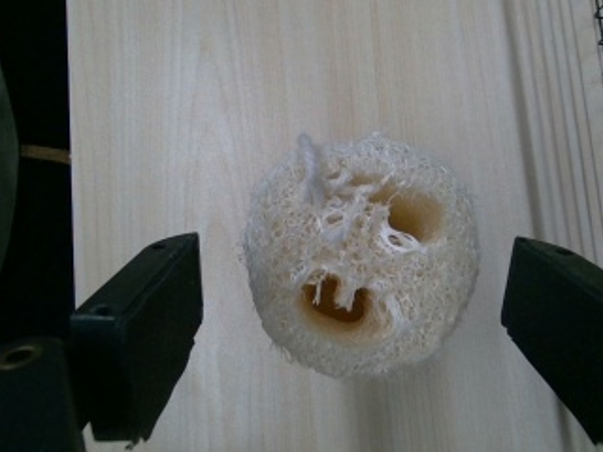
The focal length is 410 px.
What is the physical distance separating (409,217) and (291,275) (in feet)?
0.108

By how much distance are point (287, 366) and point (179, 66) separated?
14.9 centimetres

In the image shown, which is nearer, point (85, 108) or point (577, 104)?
point (577, 104)

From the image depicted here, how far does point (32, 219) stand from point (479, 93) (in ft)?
0.997

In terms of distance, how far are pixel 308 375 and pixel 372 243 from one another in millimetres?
102

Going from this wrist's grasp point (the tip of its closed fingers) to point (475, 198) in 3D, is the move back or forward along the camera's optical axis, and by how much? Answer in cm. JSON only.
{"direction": "forward", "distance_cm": 6.3}

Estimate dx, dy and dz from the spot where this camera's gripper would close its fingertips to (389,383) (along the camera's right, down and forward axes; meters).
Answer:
(0.026, 0.061, 0.062)

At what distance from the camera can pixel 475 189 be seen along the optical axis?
17.6 centimetres

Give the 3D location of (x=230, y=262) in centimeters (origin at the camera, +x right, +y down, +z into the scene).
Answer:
(-3.2, 1.7, 18.6)

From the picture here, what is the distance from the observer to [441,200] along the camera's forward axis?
3.87 inches

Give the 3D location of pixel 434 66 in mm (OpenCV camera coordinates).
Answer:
(60, -72, 183)

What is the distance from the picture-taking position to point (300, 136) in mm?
186

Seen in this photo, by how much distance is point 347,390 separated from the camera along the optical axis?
0.176m

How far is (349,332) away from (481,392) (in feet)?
0.333

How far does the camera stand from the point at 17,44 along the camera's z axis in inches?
12.38

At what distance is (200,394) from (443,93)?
0.173 m

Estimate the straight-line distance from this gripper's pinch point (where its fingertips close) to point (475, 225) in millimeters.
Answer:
89

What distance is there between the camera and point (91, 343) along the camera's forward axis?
63 millimetres

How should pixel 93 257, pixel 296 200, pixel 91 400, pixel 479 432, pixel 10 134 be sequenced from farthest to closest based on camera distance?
pixel 10 134
pixel 93 257
pixel 479 432
pixel 296 200
pixel 91 400

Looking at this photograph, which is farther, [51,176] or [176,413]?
[51,176]

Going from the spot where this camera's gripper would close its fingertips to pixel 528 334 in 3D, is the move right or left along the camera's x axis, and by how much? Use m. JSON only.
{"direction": "right", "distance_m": 0.038}

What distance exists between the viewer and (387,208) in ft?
0.324

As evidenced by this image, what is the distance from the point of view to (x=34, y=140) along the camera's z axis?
1.030ft

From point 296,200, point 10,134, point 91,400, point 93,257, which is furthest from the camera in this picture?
point 10,134

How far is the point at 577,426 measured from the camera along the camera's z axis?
163mm

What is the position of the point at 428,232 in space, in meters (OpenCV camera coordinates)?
(0.031, 0.002, 0.100)
